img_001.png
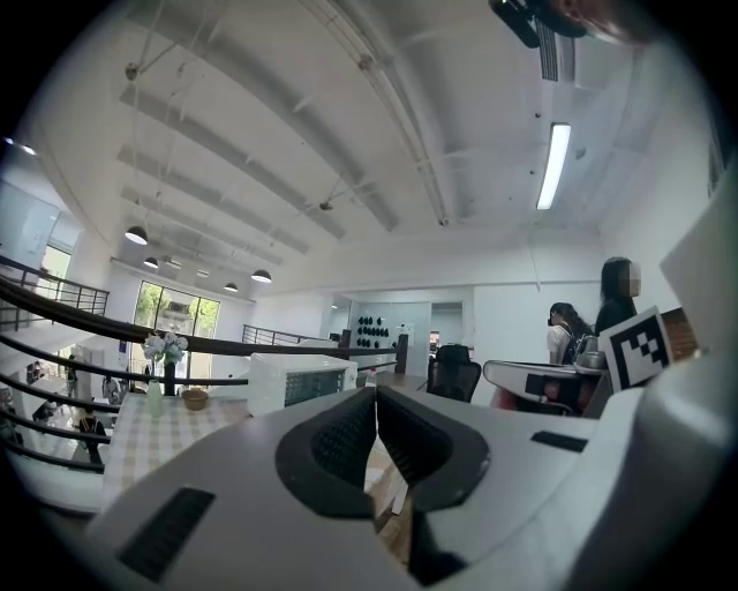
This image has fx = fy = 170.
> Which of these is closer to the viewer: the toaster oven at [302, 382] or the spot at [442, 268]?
the toaster oven at [302, 382]
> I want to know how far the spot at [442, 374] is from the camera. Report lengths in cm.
about 146 centimeters
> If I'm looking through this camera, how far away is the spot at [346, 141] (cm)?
about 189 centimeters
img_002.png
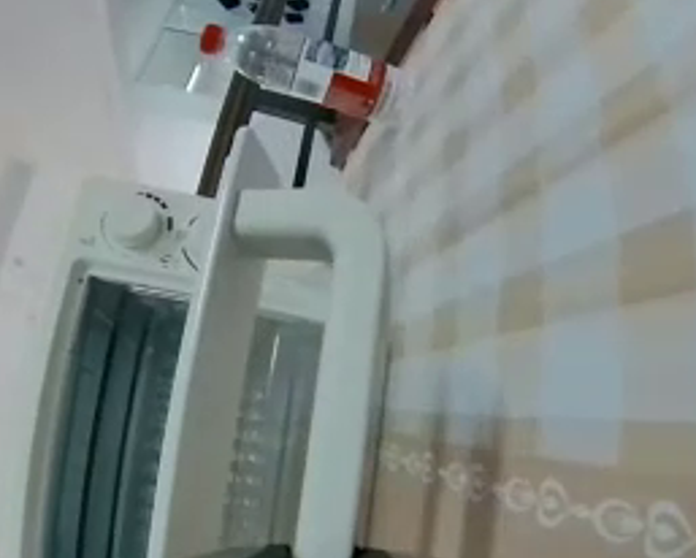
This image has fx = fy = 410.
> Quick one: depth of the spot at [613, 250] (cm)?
about 14 centimeters
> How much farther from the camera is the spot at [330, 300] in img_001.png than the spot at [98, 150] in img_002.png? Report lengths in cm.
97 centimeters
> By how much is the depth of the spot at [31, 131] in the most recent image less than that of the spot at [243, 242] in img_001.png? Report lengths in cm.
102 centimeters
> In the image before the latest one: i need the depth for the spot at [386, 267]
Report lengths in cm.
about 355 centimeters
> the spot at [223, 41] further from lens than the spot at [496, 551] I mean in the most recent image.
yes
